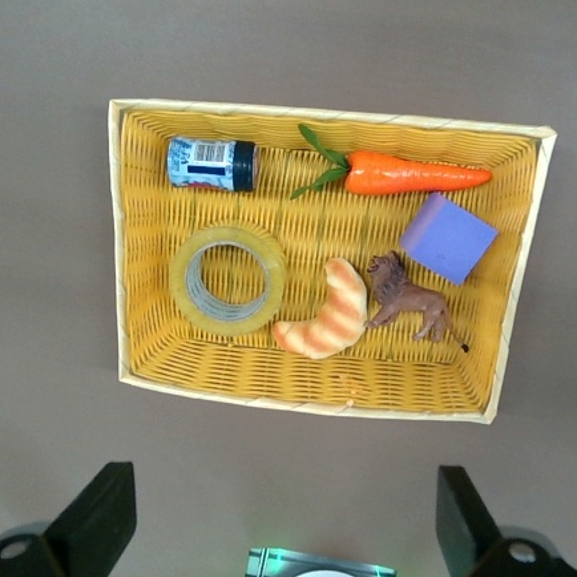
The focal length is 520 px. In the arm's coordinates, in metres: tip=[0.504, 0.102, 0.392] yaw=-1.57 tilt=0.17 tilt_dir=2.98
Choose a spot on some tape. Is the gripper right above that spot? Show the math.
Tape: pixel (220, 318)
Spot straight below the gripper: (320, 243)
Gap right in the image ≈ -0.102 m
Gap up in the image ≈ -0.069 m
Image right, in the arm's axes = (cos(yaw), sin(yaw)) = (cos(-1.57), sin(-1.57)) = (0.001, -1.000)
Image up, in the arm's axes = (-sin(yaw), cos(yaw)) = (1.000, 0.001)
Move = gap right * image right + gap up * image up = -0.102 * (0.001, -1.000) + (-0.069) * (1.000, 0.001) = (-0.069, 0.102) m
New position = tip + move = (0.504, 0.102) + (-0.069, 0.102) = (0.435, 0.204) m
Length of the move = sqrt((-0.069)^2 + 0.102^2) = 0.123 m
Lined up (within 0.02 m)? 0.123 >= 0.02, so no
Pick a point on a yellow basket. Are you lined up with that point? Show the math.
Yellow basket: pixel (391, 375)
Spot straight below the gripper: (320, 243)
Gap right in the image ≈ 0.076 m
Gap up in the image ≈ -0.143 m
Image right, in the arm's axes = (cos(yaw), sin(yaw)) = (cos(-1.57), sin(-1.57)) = (0.001, -1.000)
Image up, in the arm's axes = (-sin(yaw), cos(yaw)) = (1.000, 0.001)
Move = gap right * image right + gap up * image up = 0.076 * (0.001, -1.000) + (-0.143) * (1.000, 0.001) = (-0.143, -0.076) m
New position = tip + move = (0.504, 0.102) + (-0.143, -0.076) = (0.361, 0.026) m
Length of the move = sqrt((-0.143)^2 + (-0.076)^2) = 0.162 m
Lined up (within 0.02 m)? 0.162 >= 0.02, so no
